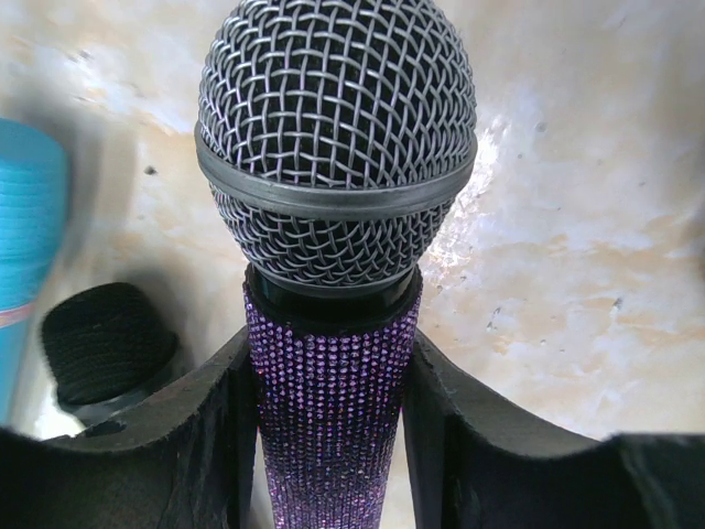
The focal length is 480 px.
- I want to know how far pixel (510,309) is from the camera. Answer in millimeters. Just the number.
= 203
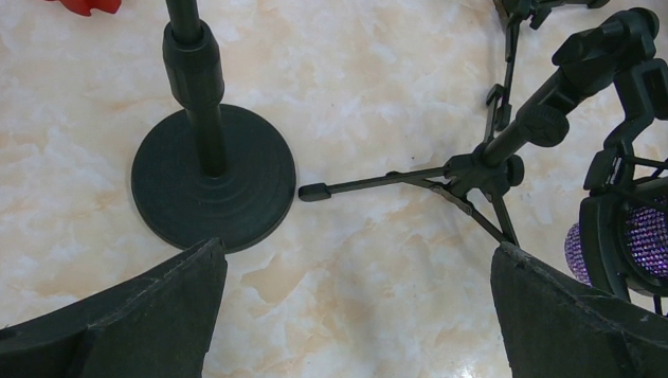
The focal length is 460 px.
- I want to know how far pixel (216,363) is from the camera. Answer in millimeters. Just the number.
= 284
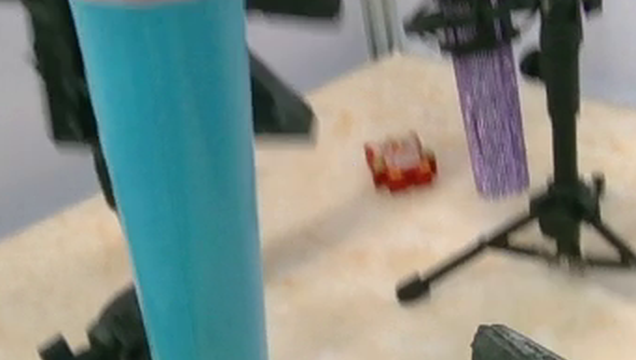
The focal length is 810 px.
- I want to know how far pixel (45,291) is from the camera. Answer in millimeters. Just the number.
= 650
